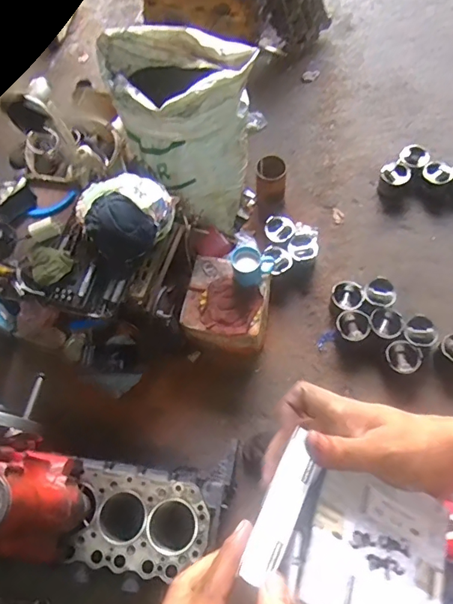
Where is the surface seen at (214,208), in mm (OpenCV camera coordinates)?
(-37, -298, 1462)

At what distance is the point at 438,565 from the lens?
0.996 ft

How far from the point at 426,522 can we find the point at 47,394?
1.23m

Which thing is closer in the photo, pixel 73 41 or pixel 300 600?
pixel 300 600

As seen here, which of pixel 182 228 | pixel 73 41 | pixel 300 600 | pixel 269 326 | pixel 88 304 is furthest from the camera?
pixel 73 41

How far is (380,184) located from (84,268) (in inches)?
40.12

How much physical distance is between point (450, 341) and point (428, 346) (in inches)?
2.56

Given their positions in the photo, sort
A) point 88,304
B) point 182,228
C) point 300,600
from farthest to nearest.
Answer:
point 182,228, point 88,304, point 300,600

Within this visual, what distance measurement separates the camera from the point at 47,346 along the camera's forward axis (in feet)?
4.61

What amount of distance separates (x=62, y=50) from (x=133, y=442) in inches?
66.72

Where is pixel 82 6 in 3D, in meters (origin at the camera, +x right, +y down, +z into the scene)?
(-0.672, -1.379, 2.155)

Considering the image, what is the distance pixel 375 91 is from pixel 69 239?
1.33 meters

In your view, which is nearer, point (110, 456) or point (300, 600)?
point (300, 600)

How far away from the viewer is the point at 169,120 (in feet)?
4.00

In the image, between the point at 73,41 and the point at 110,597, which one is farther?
the point at 73,41

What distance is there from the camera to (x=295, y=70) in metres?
1.83

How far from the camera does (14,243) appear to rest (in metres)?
1.17

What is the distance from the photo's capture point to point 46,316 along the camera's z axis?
1.39 meters

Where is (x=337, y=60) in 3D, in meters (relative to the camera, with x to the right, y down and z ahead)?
(0.446, -0.972, 1.858)

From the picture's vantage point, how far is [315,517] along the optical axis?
0.945 feet

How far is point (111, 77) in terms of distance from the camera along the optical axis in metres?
1.26

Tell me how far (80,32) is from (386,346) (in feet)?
6.06

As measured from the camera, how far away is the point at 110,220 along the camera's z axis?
1057 millimetres
